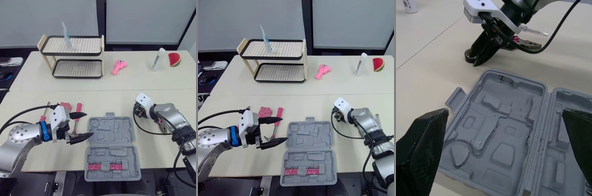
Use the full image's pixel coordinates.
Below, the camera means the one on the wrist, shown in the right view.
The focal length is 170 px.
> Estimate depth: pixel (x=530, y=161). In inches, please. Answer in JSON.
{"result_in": 8.1}
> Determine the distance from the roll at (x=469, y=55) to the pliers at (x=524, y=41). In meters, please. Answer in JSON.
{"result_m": 0.143}
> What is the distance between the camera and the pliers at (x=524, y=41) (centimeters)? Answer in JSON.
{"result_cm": 40.1}
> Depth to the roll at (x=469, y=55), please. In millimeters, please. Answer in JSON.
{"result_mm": 358}
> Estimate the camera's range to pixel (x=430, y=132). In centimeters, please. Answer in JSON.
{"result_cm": 7.2}
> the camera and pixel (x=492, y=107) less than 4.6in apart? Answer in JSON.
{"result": false}
